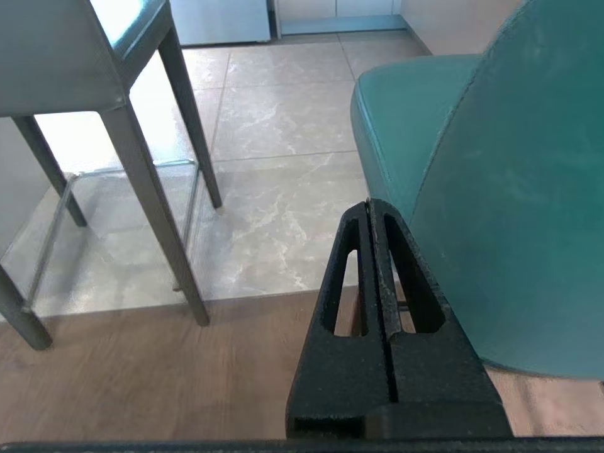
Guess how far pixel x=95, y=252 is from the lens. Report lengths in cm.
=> approx. 114.7cm
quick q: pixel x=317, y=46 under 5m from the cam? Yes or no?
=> yes
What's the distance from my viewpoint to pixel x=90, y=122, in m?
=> approx. 1.684m
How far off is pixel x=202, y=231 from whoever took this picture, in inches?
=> approx. 46.8in
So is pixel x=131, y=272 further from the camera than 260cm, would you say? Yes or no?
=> no
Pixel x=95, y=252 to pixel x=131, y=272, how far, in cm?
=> approx. 14.1cm
